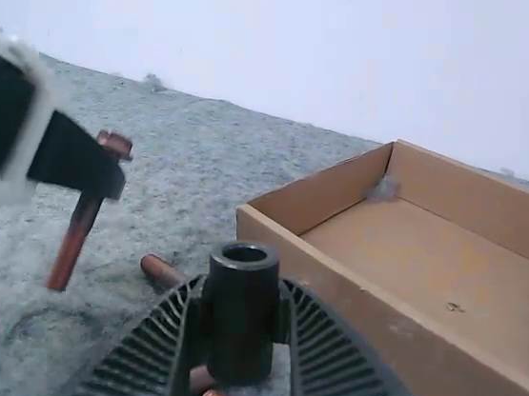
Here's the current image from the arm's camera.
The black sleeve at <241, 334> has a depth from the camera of 12 cm.
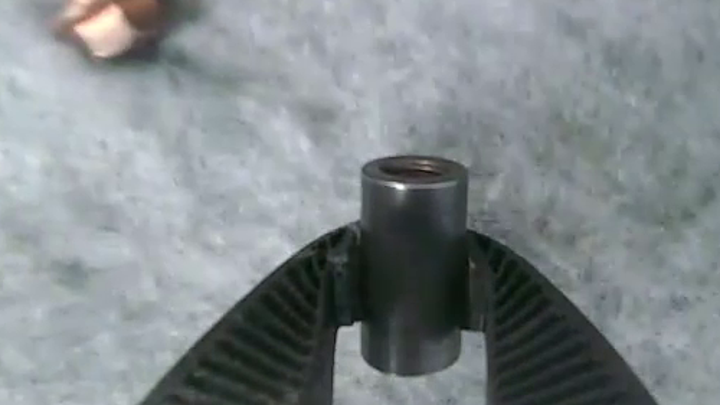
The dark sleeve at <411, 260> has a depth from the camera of 11 cm.
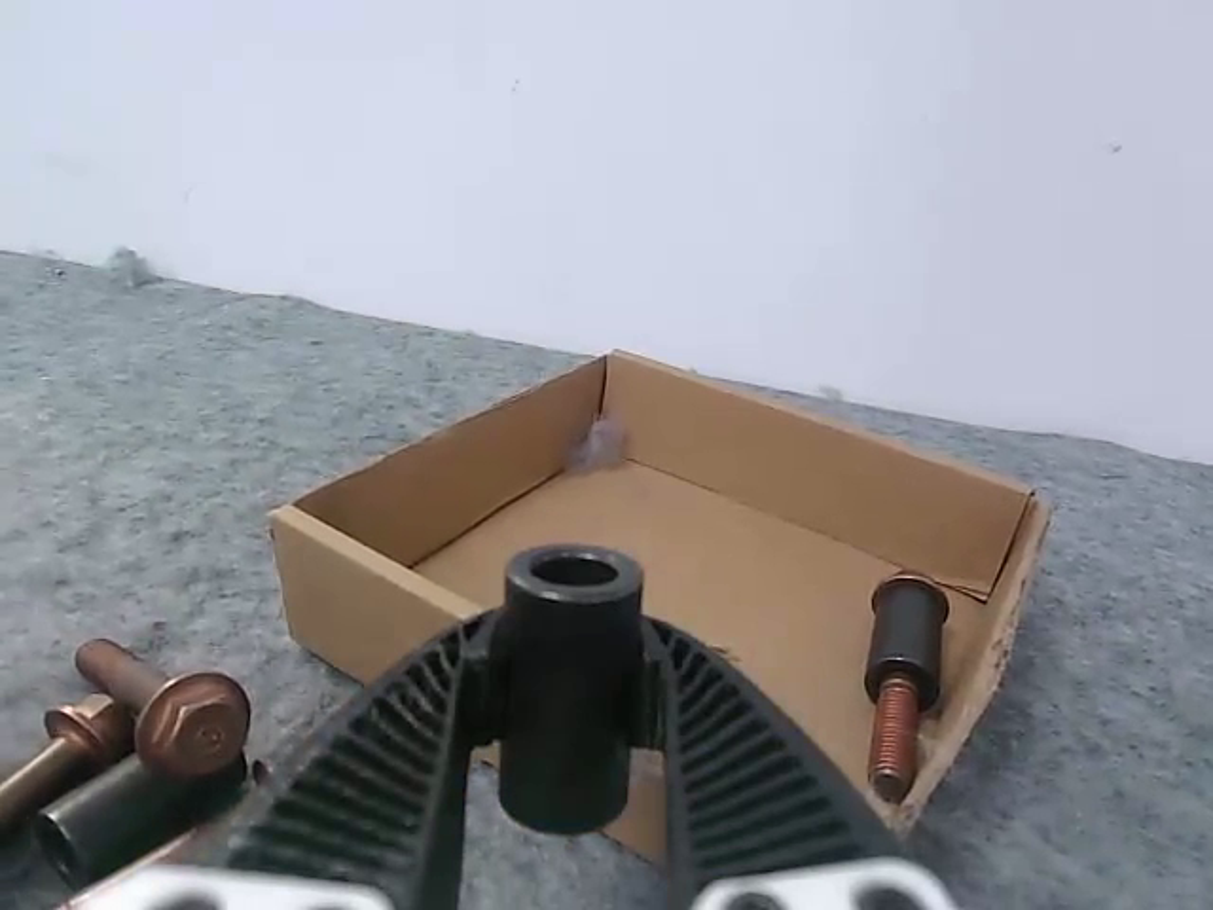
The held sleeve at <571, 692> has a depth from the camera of 11 cm.
